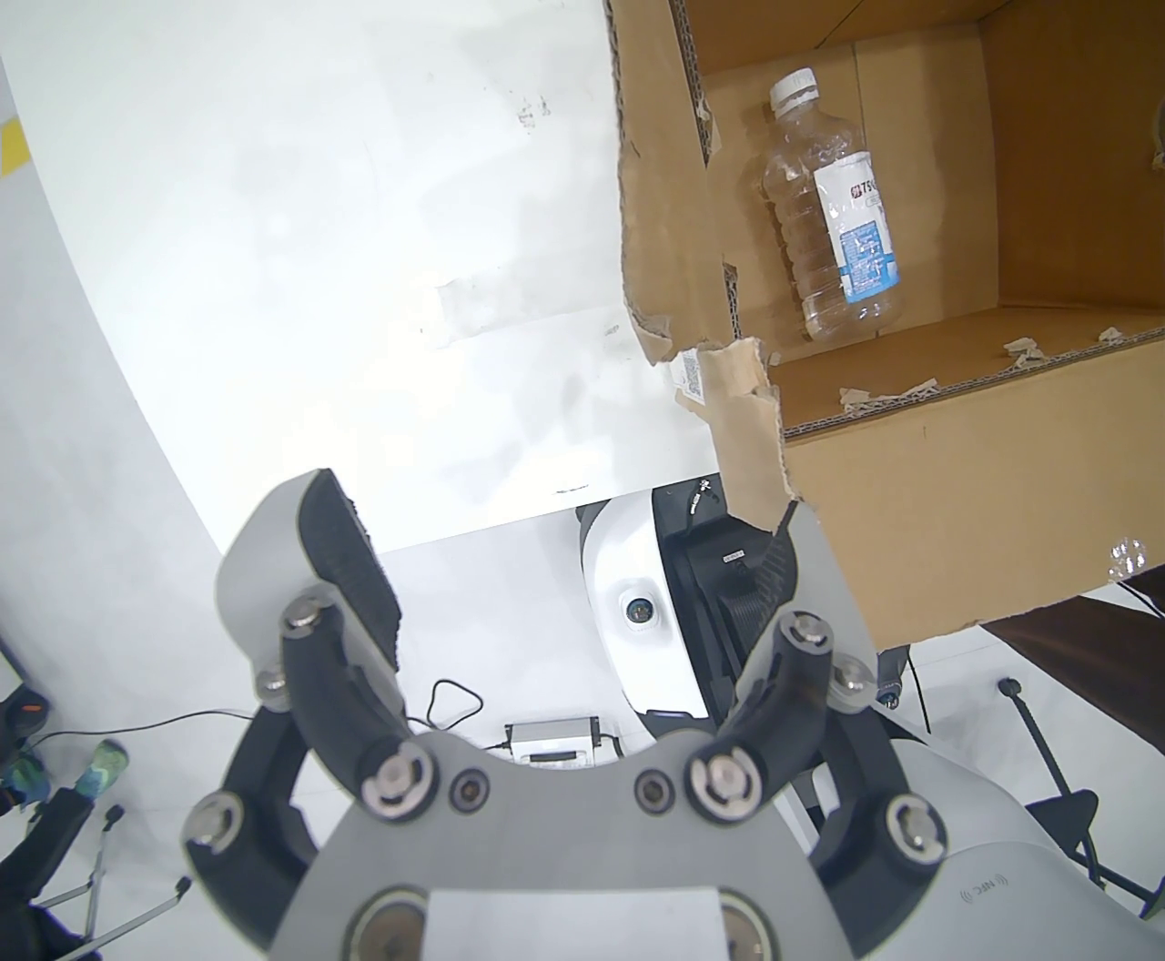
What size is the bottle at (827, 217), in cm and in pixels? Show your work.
Actual size ≈ 20.1 cm
Edge pixels: (790, 73), (859, 336)
Size in the image = sqrt((859 - 790)^2 + (336 - 73)^2) = 272 px
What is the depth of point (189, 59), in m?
0.284
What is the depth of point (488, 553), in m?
1.139
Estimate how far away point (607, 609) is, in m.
0.780
